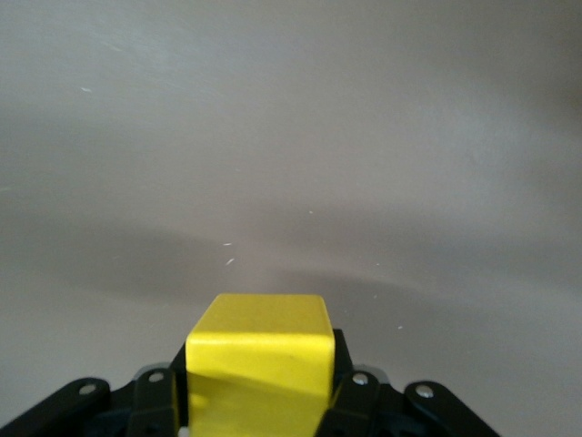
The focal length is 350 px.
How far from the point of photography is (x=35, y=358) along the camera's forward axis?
0.283 m

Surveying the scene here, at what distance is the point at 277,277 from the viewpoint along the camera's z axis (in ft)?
0.894

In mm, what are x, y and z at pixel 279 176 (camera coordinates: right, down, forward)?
(-10, -32, 255)

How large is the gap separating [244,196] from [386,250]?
0.115 meters

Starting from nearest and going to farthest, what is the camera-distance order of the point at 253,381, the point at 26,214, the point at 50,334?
the point at 253,381 → the point at 26,214 → the point at 50,334

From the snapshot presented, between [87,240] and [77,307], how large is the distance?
0.056 m

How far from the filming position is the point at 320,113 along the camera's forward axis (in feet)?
0.809

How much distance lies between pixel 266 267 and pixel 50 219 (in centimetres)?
16.4

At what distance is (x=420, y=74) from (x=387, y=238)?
0.119 meters

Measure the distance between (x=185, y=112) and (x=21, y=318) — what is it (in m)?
0.208

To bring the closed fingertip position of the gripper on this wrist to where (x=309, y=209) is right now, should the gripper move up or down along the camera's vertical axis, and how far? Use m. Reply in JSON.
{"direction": "up", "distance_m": 0.067}

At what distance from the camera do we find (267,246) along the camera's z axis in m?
0.267

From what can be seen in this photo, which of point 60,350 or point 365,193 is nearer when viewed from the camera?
point 365,193

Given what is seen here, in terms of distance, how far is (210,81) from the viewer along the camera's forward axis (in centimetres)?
24.0

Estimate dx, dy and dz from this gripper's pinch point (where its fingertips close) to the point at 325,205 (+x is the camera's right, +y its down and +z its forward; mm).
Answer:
(34, -71, 97)

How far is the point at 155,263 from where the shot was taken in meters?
0.268

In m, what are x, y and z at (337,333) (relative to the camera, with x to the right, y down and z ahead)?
(0.019, 0.048, 0.149)

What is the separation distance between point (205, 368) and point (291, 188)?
159mm

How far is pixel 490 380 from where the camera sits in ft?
0.980

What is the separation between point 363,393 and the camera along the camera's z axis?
4.22 inches

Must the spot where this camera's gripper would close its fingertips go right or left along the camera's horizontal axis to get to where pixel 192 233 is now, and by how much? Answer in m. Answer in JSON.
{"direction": "left", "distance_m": 0.065}

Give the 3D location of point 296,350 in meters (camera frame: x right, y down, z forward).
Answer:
(0.001, 0.044, 0.119)

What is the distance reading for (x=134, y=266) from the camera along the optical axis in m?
0.268

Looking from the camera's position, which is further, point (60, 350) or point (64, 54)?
point (60, 350)

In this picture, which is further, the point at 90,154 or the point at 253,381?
the point at 90,154

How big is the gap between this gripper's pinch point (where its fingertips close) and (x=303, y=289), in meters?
0.113

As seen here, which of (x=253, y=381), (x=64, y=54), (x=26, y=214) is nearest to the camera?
(x=253, y=381)
